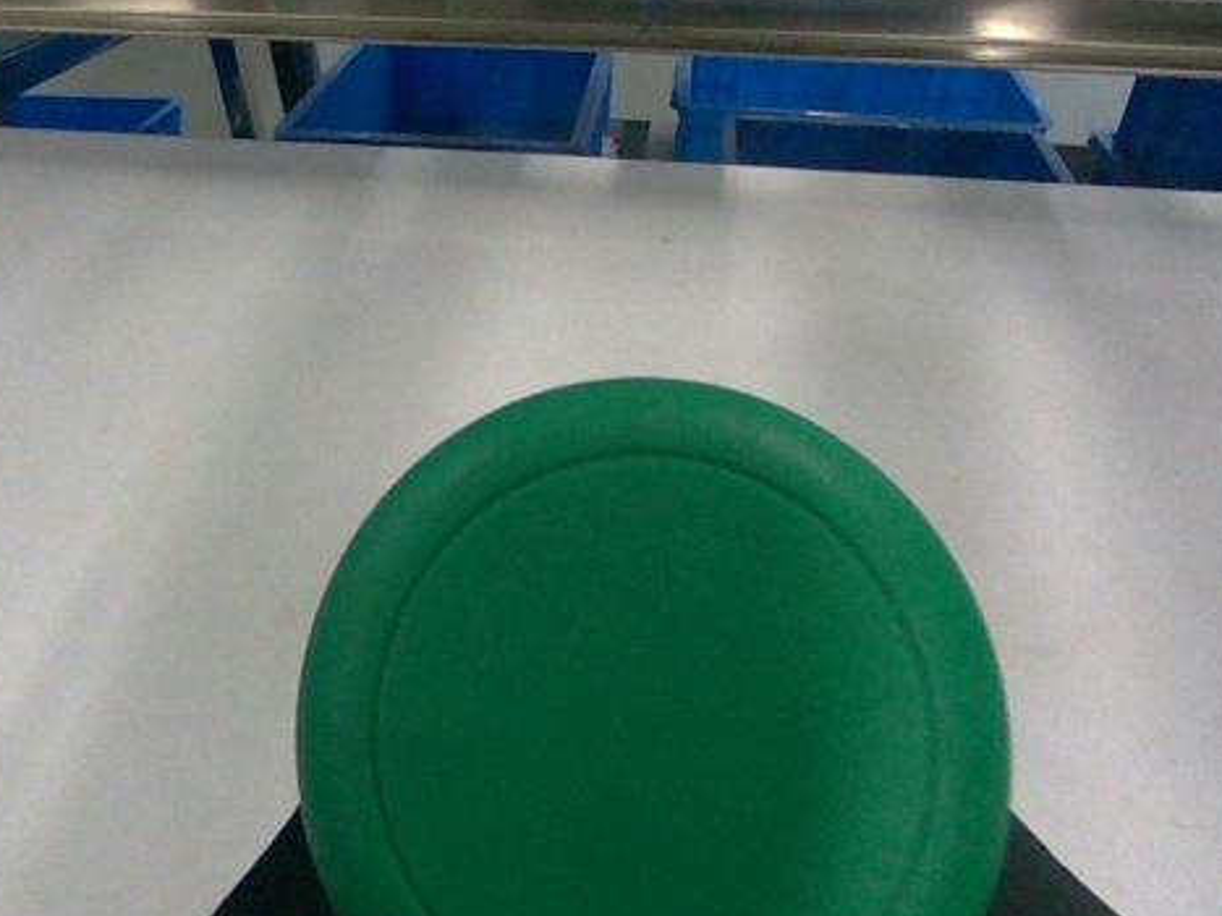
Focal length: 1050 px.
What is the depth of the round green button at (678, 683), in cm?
6.3
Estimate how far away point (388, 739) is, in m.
0.061
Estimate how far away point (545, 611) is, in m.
0.064
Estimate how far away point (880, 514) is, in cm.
6.5
